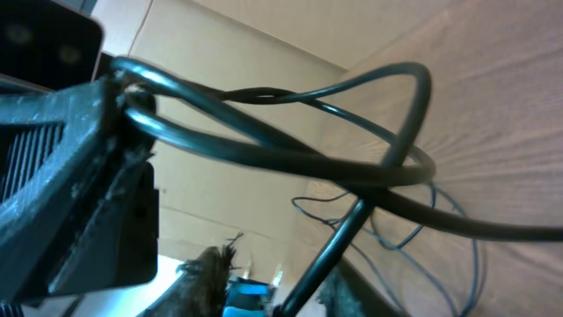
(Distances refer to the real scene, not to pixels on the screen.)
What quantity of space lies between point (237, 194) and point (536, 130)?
30.54 inches

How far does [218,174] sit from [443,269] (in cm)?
71.0

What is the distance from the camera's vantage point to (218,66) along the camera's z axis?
0.94m

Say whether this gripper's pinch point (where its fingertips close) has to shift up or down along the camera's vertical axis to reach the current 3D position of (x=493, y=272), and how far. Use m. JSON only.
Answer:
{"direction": "down", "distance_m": 0.086}

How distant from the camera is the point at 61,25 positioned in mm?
128

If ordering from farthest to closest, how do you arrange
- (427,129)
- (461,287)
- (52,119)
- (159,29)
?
(159,29)
(427,129)
(461,287)
(52,119)

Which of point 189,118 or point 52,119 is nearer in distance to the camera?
point 52,119

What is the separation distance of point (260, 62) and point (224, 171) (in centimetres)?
38.1

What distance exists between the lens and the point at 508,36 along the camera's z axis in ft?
1.22

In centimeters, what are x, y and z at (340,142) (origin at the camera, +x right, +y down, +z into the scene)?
(17.2, -4.2, 79.9)

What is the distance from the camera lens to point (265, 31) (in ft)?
2.96

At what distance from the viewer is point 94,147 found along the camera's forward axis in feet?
0.20

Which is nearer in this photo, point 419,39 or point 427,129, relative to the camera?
point 427,129

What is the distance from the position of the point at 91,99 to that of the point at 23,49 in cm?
9.1

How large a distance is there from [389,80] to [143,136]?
2.174 feet

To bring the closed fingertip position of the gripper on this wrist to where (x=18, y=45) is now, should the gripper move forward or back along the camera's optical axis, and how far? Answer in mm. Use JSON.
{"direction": "forward", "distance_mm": 24}

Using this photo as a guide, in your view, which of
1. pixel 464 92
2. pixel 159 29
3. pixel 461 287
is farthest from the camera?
pixel 159 29

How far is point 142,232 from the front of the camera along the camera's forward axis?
13.5cm

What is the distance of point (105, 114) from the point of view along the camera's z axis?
0.06 m

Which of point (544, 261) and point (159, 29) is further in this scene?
point (159, 29)

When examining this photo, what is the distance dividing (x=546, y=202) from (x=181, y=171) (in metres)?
0.86

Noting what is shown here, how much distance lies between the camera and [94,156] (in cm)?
6.2

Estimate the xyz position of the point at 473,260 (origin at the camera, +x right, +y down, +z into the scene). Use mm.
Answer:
(221, 117, 321)

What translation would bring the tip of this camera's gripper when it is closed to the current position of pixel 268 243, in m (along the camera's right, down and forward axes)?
(-0.036, 0.254, 0.860)

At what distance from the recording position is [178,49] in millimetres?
914

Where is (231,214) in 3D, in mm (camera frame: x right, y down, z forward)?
(-156, 188, 937)

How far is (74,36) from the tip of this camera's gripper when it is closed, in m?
0.14
